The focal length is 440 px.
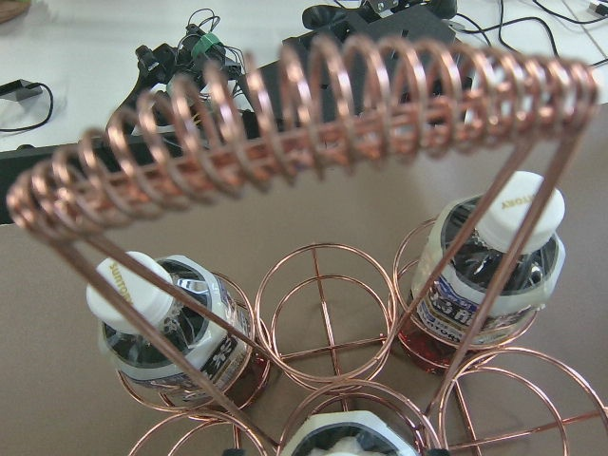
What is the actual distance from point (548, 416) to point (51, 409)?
396 millimetres

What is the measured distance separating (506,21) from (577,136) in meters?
0.737

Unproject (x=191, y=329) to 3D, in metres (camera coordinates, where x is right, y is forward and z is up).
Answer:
(-0.051, 0.199, -0.044)

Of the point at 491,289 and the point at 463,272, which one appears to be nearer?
the point at 491,289

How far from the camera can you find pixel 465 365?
273 mm

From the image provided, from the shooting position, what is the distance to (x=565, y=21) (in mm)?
672

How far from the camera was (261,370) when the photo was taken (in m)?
0.345

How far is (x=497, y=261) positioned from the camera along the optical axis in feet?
0.631

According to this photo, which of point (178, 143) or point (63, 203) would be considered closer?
point (63, 203)

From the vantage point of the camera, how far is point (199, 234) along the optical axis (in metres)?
0.432

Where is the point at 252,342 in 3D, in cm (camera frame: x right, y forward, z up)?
(-2.8, 23.6, -6.0)

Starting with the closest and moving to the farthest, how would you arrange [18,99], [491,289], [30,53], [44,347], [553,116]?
[553,116] < [491,289] < [44,347] < [18,99] < [30,53]

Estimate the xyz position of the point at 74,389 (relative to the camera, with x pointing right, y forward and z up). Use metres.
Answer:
(-0.195, 0.373, -0.134)

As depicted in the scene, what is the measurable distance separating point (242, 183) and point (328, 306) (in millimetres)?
326

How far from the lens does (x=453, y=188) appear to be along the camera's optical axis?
0.429m

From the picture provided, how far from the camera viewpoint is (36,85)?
67.1cm

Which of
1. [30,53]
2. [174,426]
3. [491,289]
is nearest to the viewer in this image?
[491,289]

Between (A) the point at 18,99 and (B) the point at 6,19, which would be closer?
(A) the point at 18,99

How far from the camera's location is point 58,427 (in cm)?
35.9

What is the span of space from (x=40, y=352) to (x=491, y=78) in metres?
0.439

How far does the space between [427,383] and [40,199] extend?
336mm

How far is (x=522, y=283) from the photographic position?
0.637 feet

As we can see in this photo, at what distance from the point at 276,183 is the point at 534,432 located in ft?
1.006
